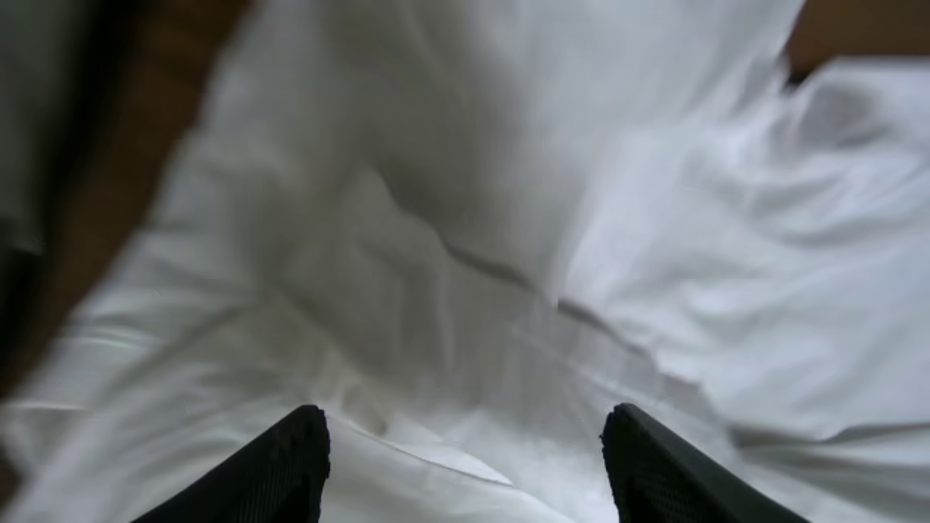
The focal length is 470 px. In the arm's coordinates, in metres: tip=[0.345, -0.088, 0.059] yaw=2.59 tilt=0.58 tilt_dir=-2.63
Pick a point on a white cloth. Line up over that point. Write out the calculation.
White cloth: at (462, 164)
Spot straight below the gripper: (403, 370)
Error right in the picture ≈ 0.020 m
Error up in the picture ≈ 0.071 m
Picture right, in the arm's axes = (cos(yaw), sin(yaw)) = (cos(2.59), sin(2.59)) = (-0.852, 0.524)
Picture up, in the arm's axes = (-sin(yaw), cos(yaw)) = (-0.524, -0.852)
Move = error right × picture right + error up × picture up = 0.020 × (-0.852, 0.524) + 0.071 × (-0.524, -0.852) = (-0.054, -0.050) m
Goal = tip + move = (0.345, -0.088) + (-0.054, -0.050) = (0.291, -0.138) m
Distance to move = √((-0.054)² + (-0.050)²) = 0.074 m
Lined up before moving (within 0.02 m)? 0.074 ≥ 0.02, so no
